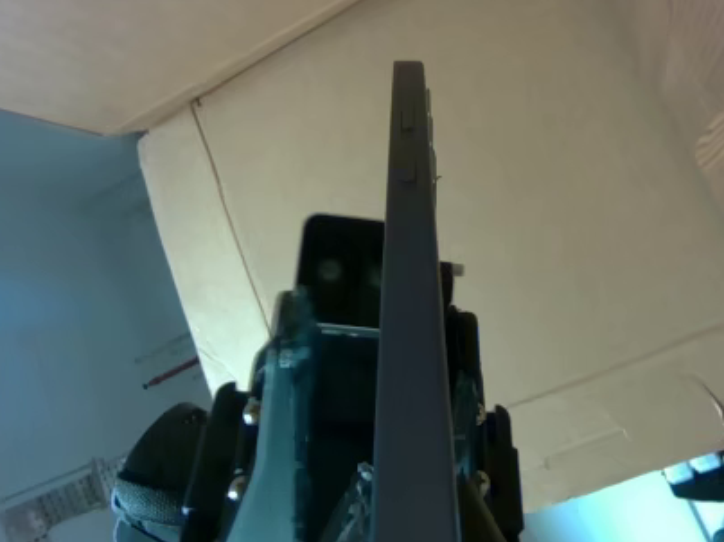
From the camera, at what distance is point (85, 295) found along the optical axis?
9.222 ft

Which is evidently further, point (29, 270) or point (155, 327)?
point (155, 327)

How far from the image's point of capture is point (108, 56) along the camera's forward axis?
2.571 feet

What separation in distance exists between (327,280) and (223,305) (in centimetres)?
83.1

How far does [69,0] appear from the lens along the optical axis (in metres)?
0.665

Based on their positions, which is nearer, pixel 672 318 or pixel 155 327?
pixel 672 318

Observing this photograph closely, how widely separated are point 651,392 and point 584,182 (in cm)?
30.0

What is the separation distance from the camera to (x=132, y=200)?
10.631 feet

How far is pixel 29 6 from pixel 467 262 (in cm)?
59.5

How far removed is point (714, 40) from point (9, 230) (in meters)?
2.773

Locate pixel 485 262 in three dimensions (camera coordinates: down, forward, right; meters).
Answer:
(-0.012, 0.833, 0.182)

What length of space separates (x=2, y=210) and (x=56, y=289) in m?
0.388

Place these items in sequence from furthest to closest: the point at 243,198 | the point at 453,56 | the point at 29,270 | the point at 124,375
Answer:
1. the point at 124,375
2. the point at 29,270
3. the point at 243,198
4. the point at 453,56

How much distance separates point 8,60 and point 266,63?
1.224ft

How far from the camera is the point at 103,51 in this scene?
2.535 ft

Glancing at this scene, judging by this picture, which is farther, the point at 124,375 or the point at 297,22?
the point at 124,375

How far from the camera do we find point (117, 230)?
3204mm

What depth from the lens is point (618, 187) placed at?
0.759 m

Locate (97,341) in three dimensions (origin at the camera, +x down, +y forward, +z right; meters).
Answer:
(0.320, 2.741, -1.164)

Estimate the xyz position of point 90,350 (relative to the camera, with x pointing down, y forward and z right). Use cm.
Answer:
(35.1, 267.4, -116.6)

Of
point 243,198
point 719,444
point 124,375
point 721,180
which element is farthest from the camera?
point 124,375

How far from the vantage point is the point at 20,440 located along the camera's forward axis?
2.216m

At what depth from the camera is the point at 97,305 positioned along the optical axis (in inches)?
111.90
